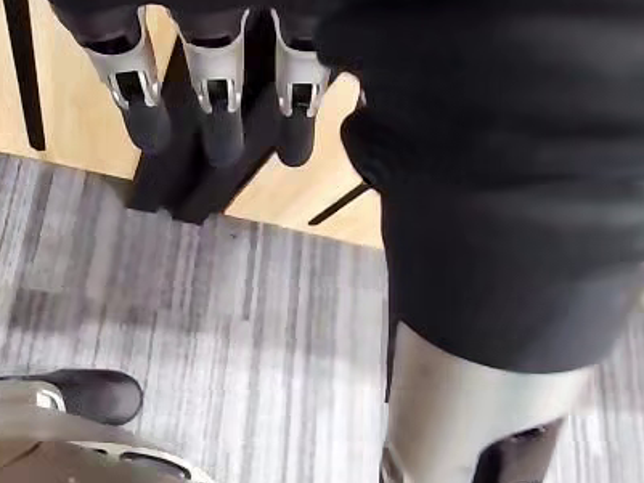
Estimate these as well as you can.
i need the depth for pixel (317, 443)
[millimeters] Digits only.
652
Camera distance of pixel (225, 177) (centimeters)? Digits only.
56.8
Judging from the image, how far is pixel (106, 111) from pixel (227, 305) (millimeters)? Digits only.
289
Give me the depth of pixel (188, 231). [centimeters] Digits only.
65.7
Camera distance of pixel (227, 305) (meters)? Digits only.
0.654
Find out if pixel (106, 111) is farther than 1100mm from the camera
No.
